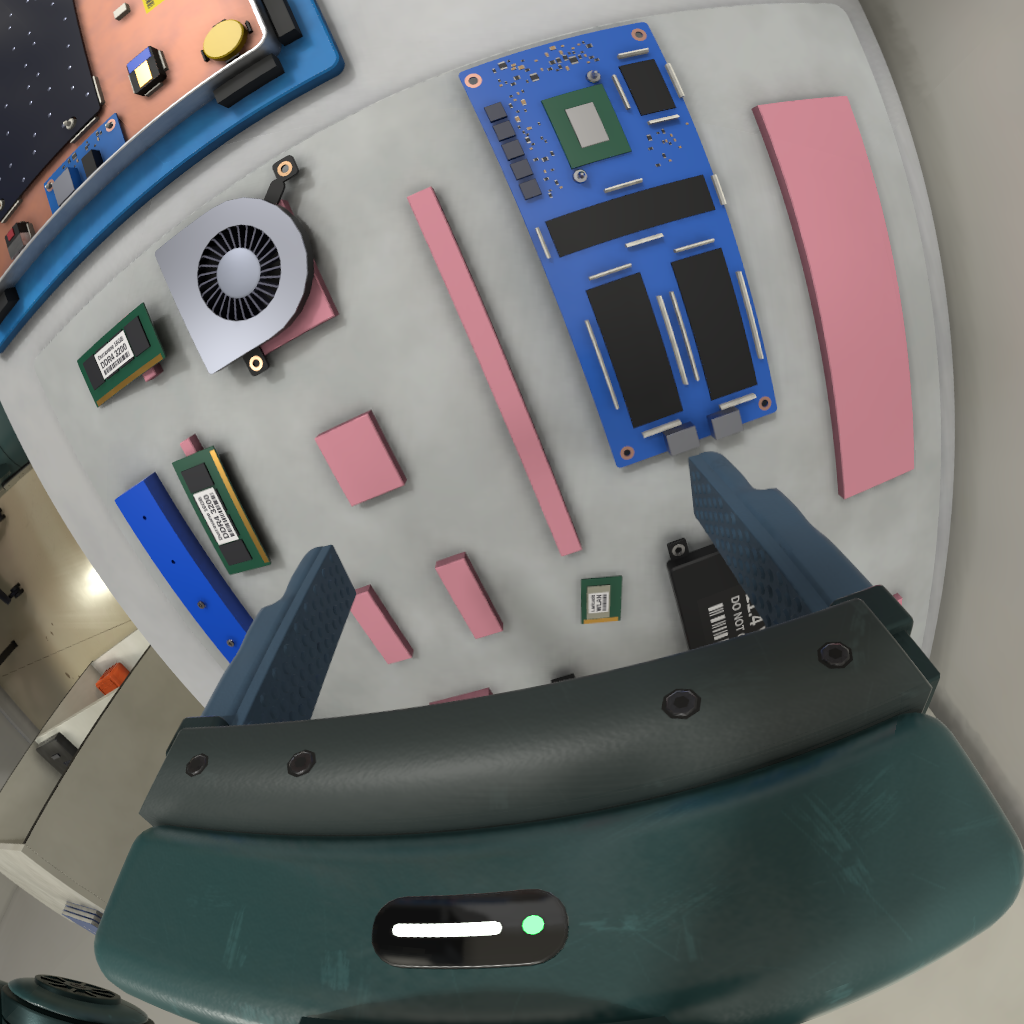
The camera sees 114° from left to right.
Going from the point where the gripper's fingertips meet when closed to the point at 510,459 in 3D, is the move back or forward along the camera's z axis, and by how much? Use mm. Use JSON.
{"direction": "forward", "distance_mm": 83}

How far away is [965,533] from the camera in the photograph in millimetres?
270

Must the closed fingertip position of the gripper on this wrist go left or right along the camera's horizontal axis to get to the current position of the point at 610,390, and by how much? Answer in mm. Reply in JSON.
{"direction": "right", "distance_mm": 41}

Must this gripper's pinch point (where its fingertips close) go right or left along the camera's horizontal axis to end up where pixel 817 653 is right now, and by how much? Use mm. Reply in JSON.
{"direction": "right", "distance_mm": 38}

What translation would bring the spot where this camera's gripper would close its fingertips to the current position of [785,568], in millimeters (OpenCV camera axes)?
(53, 6, -63)

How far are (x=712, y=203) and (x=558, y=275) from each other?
7.3 cm

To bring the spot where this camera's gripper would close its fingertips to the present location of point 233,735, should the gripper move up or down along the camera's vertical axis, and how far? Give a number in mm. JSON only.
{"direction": "down", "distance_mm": 30}

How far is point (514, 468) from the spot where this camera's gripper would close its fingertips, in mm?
89

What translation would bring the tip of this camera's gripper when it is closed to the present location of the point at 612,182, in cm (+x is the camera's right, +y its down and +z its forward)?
(4.0, -13.6, 2.0)

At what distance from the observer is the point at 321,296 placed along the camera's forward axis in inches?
7.62

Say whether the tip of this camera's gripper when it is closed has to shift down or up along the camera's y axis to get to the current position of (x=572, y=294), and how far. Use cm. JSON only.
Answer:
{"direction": "up", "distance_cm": 9.3}

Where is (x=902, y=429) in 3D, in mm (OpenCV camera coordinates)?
(210, -44, 220)

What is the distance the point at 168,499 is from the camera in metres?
0.24

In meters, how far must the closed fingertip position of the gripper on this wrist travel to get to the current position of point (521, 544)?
0.10

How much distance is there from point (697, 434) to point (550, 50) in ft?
0.59

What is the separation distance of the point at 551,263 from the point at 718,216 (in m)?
0.07

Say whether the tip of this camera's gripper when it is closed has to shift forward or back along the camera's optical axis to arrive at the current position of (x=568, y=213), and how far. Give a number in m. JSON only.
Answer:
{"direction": "forward", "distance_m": 0.026}

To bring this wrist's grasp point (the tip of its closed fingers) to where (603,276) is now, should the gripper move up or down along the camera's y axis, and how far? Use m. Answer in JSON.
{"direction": "up", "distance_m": 0.100}

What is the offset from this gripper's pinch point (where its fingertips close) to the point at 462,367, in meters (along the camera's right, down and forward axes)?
(-0.021, -0.068, 0.063)

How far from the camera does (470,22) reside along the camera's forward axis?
150 mm
